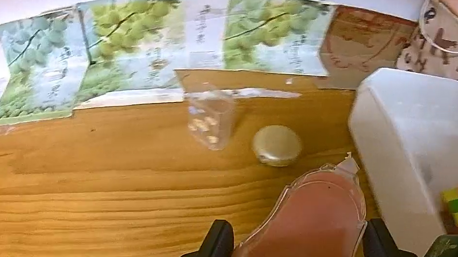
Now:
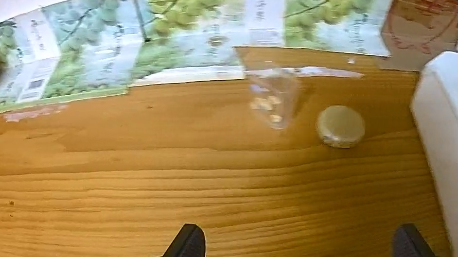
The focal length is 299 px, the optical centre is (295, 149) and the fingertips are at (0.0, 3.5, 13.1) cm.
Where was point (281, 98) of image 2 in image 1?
[218, 119]
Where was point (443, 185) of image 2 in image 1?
[384, 198]
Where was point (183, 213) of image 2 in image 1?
[130, 234]
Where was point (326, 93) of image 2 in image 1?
[263, 113]
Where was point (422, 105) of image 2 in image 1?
[360, 121]
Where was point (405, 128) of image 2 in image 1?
[342, 145]
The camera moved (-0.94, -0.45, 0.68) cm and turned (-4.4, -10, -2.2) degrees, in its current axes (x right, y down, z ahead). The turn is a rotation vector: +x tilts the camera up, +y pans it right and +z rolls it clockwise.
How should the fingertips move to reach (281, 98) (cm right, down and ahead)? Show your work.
In image 1: (218, 119)
Lens distortion: small
Corrected for the turn = (218, 119) rotated by (4.4, 10, 2.2) degrees = (273, 95)
Shift in x = 273 - 281 = -8 px, too small to triangulate
Depth ≈ 29.0 cm
Right of the camera ≈ -1.4 cm
Down from the camera ≈ -5.1 cm
From the fingertips = (right, down, depth) - fingertips = (-1.4, -5.1, 29.0) - (0.0, 3.5, 13.1) = (-1.4, -8.6, 15.9) cm
Between the fingers? no
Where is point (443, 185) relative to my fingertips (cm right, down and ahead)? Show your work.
In image 1: (384, 198)
Lens distortion: too large to triangulate
Depth ≈ 29.0 cm
Right of the camera ≈ 15.8 cm
Down from the camera ≈ 3.9 cm
From the fingertips = (right, down, depth) - fingertips = (15.8, 3.9, 29.0) - (0.0, 3.5, 13.1) = (15.8, 0.4, 15.9) cm
Between the fingers? no
